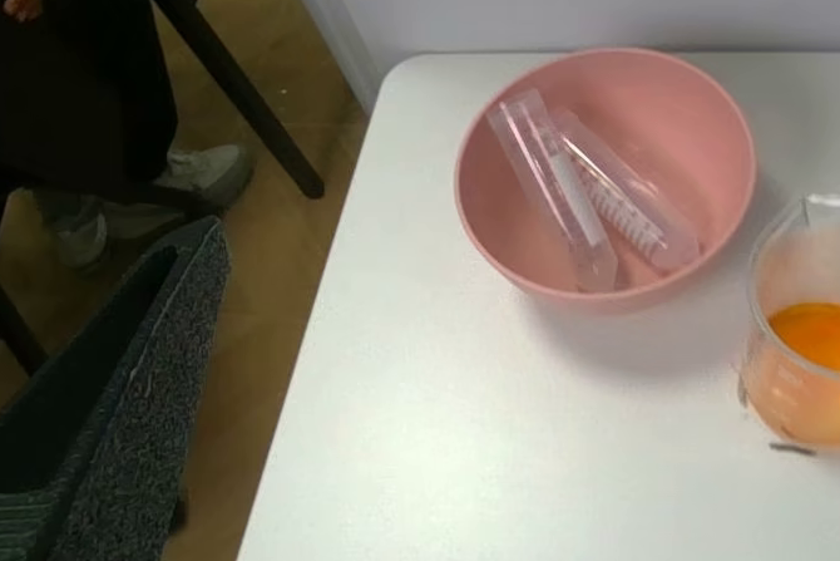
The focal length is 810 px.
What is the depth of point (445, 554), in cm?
41.7
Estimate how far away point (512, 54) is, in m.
0.55
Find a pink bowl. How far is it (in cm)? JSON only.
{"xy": [656, 107], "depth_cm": 44.4}
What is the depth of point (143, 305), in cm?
9.8
